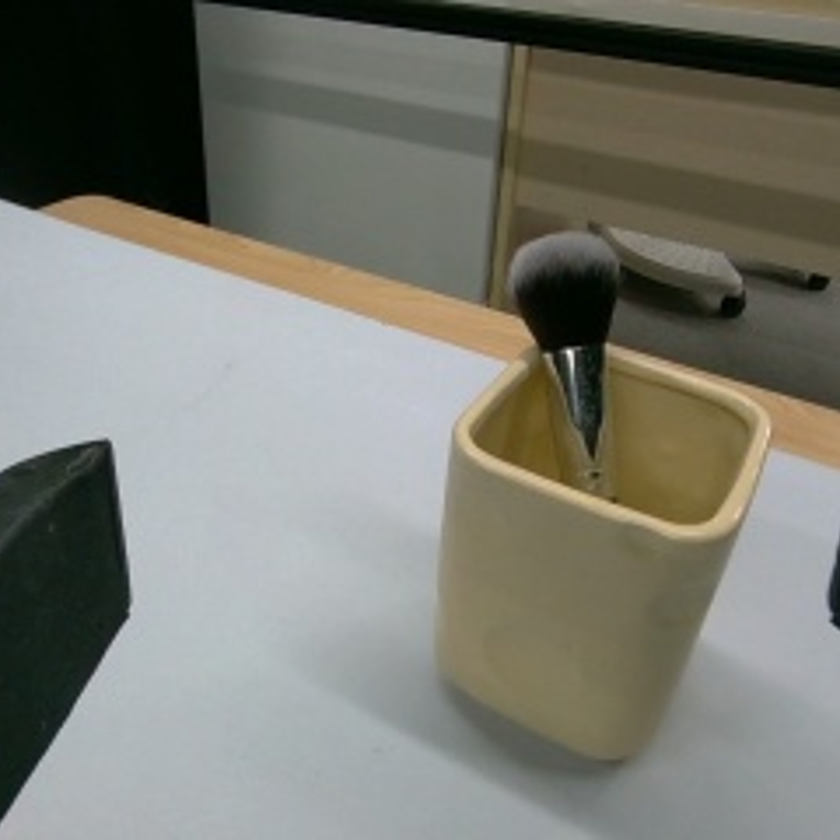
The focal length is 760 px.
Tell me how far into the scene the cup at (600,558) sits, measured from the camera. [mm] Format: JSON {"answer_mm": 198}
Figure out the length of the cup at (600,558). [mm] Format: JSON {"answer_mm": 126}
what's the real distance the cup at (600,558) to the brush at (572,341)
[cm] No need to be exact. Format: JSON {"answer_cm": 7}
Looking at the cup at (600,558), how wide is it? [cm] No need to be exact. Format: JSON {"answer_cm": 8}
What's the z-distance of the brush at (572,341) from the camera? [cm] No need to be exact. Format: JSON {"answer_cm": 24}
